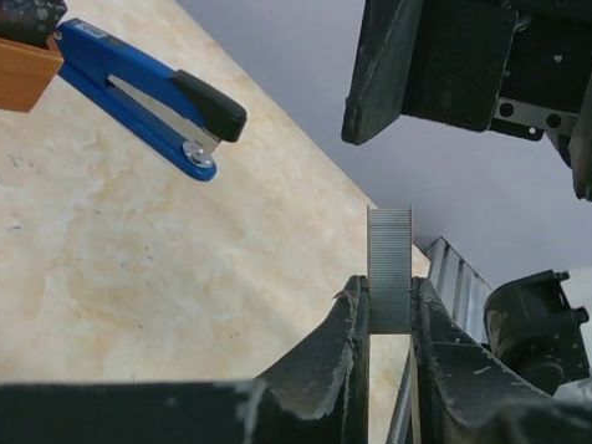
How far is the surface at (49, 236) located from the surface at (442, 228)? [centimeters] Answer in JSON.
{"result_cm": 53.3}

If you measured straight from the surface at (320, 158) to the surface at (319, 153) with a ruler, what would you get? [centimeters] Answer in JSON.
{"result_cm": 1.0}

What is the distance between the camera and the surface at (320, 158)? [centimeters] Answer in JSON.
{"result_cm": 64.6}

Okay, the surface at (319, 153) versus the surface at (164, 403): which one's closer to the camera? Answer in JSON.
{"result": "surface at (164, 403)"}

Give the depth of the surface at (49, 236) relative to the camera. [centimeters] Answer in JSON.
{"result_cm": 33.1}

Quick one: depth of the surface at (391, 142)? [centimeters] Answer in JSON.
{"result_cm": 71.6}

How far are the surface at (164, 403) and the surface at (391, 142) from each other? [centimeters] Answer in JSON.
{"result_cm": 70.4}

